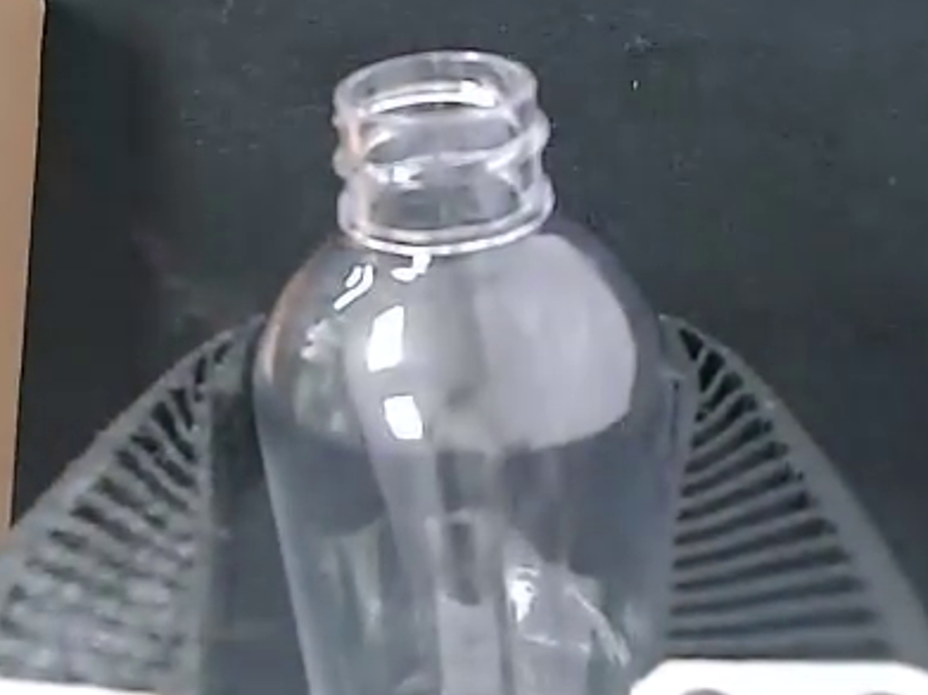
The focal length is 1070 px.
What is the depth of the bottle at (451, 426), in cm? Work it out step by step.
Real span ≈ 4.3 cm
Edges: (259, 426), (670, 426)
Apparent span = 670 − 259 = 411 px
Depth = focal length × real span / apparent span = 1070 × 4.3 / 411 = 11.2 cm
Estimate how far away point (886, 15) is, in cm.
24.6
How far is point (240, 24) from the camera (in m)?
0.259
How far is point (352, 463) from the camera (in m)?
0.109
